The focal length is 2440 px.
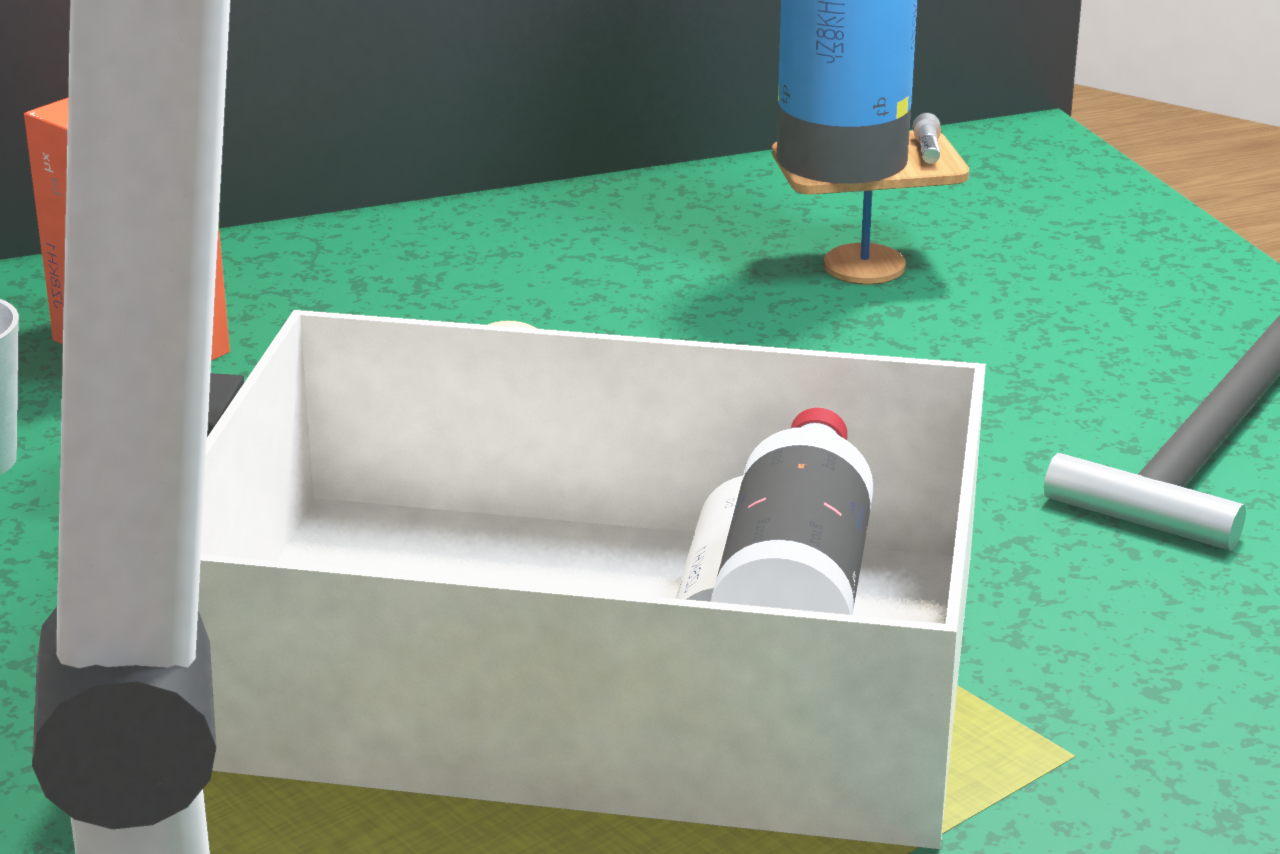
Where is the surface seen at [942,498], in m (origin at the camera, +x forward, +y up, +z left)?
(1.333, -0.039, -0.165)

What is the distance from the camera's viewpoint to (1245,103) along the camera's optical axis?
11.766 feet

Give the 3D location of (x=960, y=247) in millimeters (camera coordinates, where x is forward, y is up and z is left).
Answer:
(1717, 126, -225)

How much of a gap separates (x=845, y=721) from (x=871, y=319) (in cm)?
55.5

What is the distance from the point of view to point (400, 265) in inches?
66.53

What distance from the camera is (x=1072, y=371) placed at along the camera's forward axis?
61.05 inches

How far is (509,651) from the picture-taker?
1.117 metres

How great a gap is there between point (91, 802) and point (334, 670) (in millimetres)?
267

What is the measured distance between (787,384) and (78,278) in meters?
0.575

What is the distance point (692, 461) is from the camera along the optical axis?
4.425 feet

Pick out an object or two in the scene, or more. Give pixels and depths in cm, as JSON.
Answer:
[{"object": "hammer", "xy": [1177, 462], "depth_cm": 139.9}, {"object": "bolt", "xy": [928, 136], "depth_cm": 163.8}]

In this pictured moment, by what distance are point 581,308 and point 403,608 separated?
1.784ft

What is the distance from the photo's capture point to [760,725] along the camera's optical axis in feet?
3.650

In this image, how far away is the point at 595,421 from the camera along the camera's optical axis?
1347 millimetres

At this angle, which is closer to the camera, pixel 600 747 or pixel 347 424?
pixel 600 747

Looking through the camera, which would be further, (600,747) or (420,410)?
(420,410)

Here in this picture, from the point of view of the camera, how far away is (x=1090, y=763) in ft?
3.895

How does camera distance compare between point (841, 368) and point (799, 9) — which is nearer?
point (841, 368)
